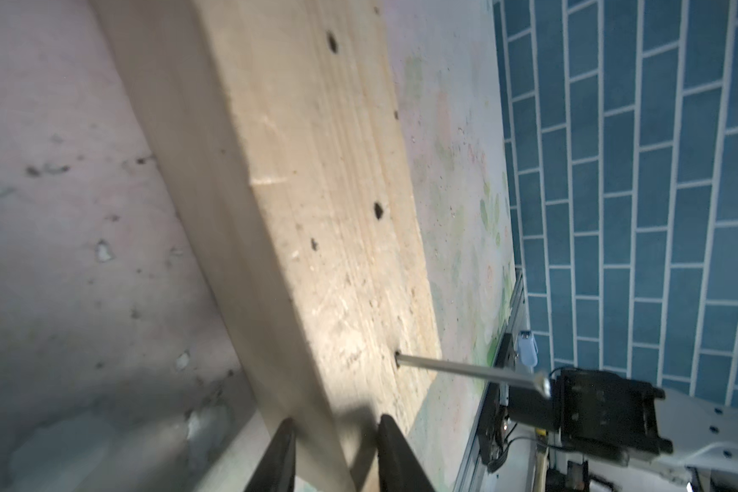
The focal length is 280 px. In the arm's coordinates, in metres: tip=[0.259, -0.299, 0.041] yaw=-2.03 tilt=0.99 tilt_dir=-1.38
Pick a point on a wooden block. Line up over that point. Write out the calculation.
Wooden block: pixel (256, 74)
Going straight down, the gripper lands at: (336, 420)
Offset right in the image: about -0.041 m
Offset up in the image: about 0.087 m
Image right, in the arm's axes = (cos(yaw), sin(yaw)) = (cos(-2.03), sin(-2.03)) = (-0.443, -0.896)
Image up, in the arm's axes = (-sin(yaw), cos(yaw)) = (0.896, -0.443)
Move = offset right * image right + offset up * image up = -0.041 * (-0.443, -0.896) + 0.087 * (0.896, -0.443) = (0.096, -0.002) m
Goal = tip + move = (0.259, -0.299) + (0.096, -0.002) = (0.355, -0.301) m
Distance to move = sqrt(0.096^2 + (-0.002)^2) = 0.096 m
Lined up already (within 0.02 m)? 0.096 >= 0.02, so no
